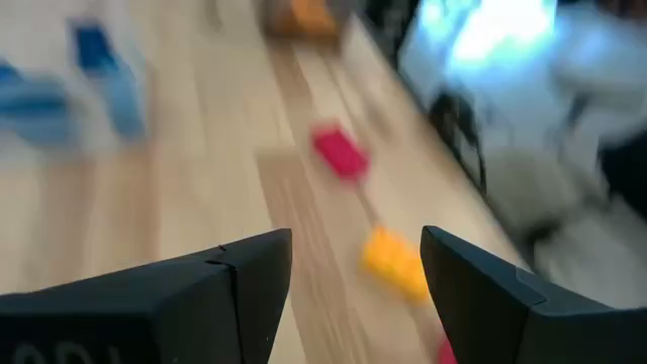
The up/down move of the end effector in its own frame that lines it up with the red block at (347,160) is 0.037 m down.
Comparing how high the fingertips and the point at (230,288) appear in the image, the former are higher.
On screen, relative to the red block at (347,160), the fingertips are lower.
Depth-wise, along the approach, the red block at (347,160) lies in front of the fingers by 0.233 m.
